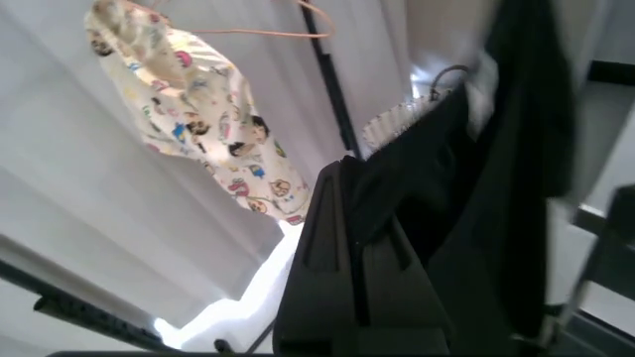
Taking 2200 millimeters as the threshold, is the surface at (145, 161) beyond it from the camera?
no
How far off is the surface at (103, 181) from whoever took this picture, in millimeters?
890
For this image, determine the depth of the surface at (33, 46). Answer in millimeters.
693
